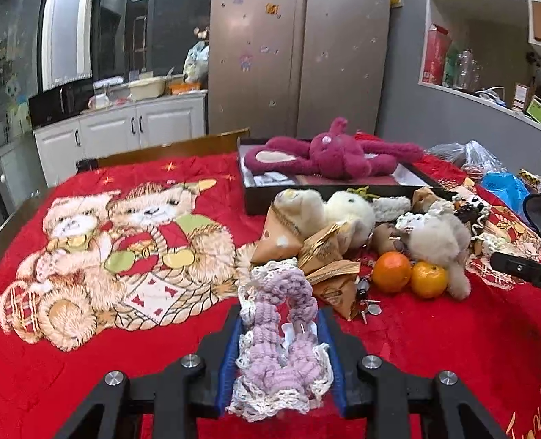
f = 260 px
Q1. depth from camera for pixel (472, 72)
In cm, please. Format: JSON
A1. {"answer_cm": 72.7}

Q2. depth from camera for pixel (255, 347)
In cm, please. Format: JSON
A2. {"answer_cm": 9.2}

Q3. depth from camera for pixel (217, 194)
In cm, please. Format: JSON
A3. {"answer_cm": 36.6}

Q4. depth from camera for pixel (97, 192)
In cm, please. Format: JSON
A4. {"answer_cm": 36.9}

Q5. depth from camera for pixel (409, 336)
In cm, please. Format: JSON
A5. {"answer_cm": 17.7}

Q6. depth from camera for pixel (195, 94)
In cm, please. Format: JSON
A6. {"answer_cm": 144.3}

